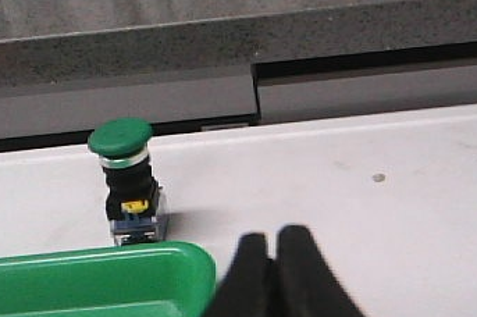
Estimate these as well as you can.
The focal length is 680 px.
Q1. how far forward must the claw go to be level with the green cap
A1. ~27.1 centimeters

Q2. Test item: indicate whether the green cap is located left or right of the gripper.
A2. left

